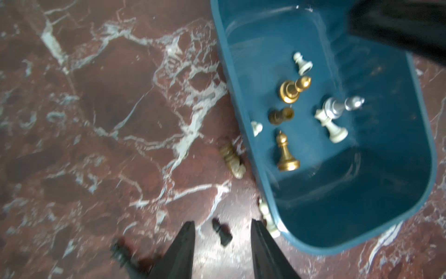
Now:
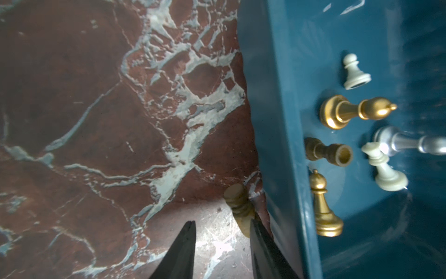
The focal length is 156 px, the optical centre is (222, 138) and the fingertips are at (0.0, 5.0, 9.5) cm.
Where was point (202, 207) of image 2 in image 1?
[206, 161]
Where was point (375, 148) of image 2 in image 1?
[320, 113]
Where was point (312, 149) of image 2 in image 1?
[274, 117]
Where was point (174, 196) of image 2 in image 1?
[187, 154]
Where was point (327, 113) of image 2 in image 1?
[281, 93]
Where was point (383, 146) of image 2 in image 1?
[327, 111]
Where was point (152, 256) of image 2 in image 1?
[176, 195]
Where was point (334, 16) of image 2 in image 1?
[282, 32]
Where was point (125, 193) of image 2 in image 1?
[158, 153]
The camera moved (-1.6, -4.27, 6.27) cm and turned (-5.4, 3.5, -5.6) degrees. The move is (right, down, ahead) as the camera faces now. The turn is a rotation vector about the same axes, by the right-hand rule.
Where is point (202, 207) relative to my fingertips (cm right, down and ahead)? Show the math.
Match in image 1: (206, 161)
Lens distortion: small
Corrected for the turn = (206, 161) rotated by (5.4, -3.5, 5.6) degrees = (195, 144)
Shift in y = 144 - 207 = -63 px
Pixels from centre = 144 - 138 = 6 px
Depth = (focal length * move down - pixels from centre * move ahead) / shift = (156 * (-4.27) - 6 * 6.27) / (-63) = (-666.12 - 37.62) / (-63) = -703.74 / (-63) = 11.2 cm
Right of the camera: about -1.4 cm
Down from the camera: about 4.7 cm
From the fingertips = (right, down, depth) - fingertips = (-1.4, 4.7, 11.2) - (0.0, 5.0, 9.5) = (-1.4, -0.3, 1.7) cm
Would closing now pinch that exact spot? no
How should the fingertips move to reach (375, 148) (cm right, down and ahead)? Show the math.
Match in image 1: (320, 113)
Lens distortion: small
Corrected for the turn = (320, 113) rotated by (5.4, -3.5, 5.6) degrees = (311, 108)
Shift in x = 311 - 375 = -64 px
Pixels from centre = 311 - 222 = 89 px
Depth = (focal length * move right - pixels from centre * move ahead) / shift = (156 * (-1.6) - 89 * 6.27) / (-64) = (-249.6 - 558.03) / (-64) = -807.63 / (-64) = 12.6 cm
Right of the camera = (x - centre x) * depth / focal length = (375 - 222) * 12.6 / 156 = 12.4 cm
Down from the camera = (y - centre y) * depth / focal length = (148 - 138) * 12.6 / 156 = 0.8 cm
From the fingertips = (right, down, depth) - fingertips = (12.4, 0.8, 12.6) - (0.0, 5.0, 9.5) = (12.4, -4.2, 3.1) cm
Would closing now pinch that exact spot? no
